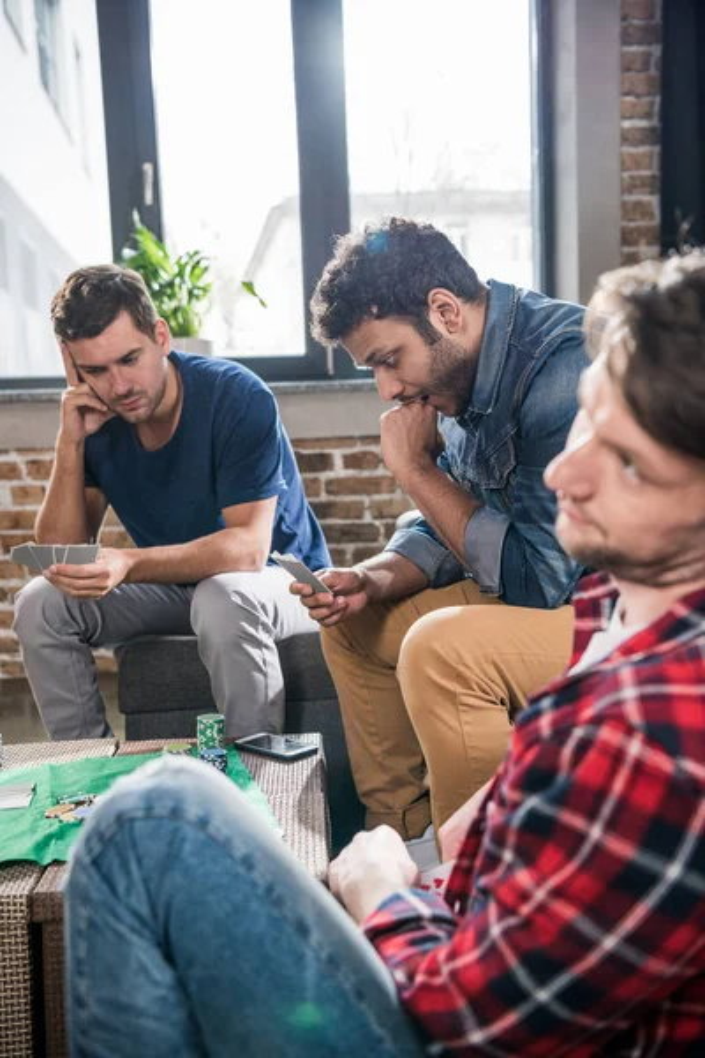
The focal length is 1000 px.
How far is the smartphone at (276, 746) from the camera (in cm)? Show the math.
Edges: (234, 743), (319, 750)
Actual size parallel to the image plane ≈ 14.8 cm
Apparent size = sqrt((319 - 234)^2 + (750 - 743)^2) = 85 px
Distance from the camera = focal length * actual size / apparent size = 1000 * 14.8 / 85 = 174.1 cm
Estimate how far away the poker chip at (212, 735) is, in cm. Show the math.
Edges: (210, 713), (210, 751)
Actual size parallel to the image plane ≈ 6.4 cm
Apparent size = 751 - 713 = 38 px
Distance from the camera = focal length * actual size / apparent size = 1000 * 6.4 / 38 = 168.4 cm
